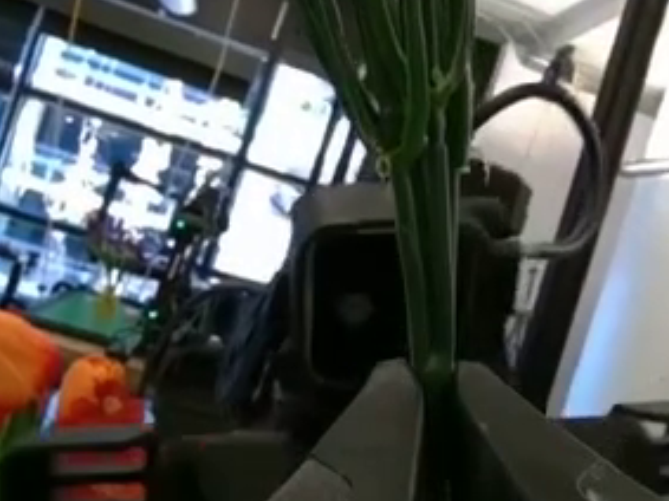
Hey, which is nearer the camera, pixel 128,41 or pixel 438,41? pixel 438,41
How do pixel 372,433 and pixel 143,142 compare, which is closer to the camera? pixel 372,433
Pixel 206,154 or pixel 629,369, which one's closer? pixel 629,369
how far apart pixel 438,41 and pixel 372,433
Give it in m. 0.05
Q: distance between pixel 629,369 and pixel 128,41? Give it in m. 3.31
